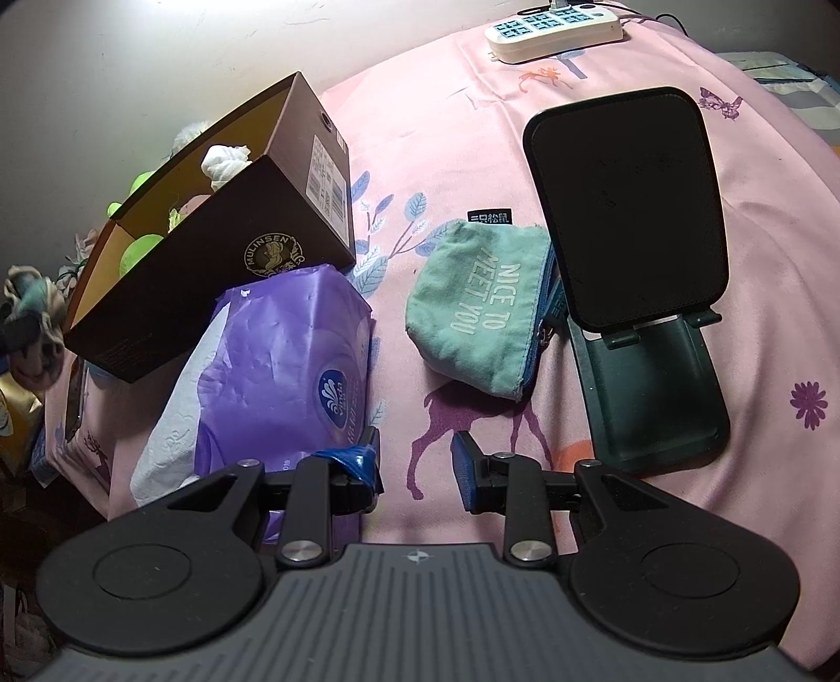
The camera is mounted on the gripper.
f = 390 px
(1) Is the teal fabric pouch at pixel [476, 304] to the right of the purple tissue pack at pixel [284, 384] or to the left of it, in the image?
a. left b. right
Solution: b
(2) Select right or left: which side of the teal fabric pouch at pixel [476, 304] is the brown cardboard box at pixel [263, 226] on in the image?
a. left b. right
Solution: a
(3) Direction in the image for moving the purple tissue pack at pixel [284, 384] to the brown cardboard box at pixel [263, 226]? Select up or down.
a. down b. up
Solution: b
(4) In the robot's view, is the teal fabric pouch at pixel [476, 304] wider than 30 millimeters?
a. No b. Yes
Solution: b
